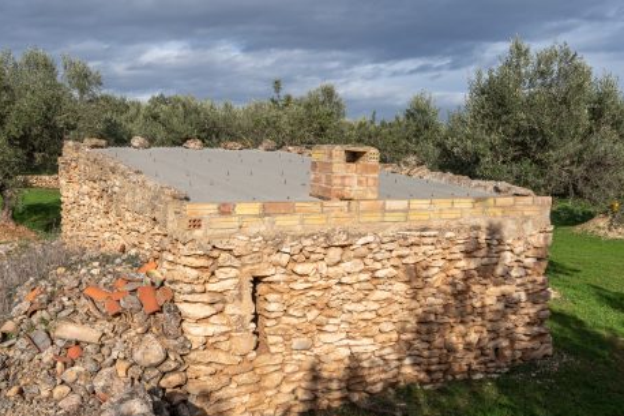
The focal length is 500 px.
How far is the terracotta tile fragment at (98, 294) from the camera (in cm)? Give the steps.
Edges: (84, 289), (107, 297)
True size ≈ 35.3 cm
Size in the image = sqrt((107 - 84)^2 + (297 - 289)^2) = 24 px
Depth = focal length * true size / size in the image = 500 * 35.3 / 24 = 735.4 cm
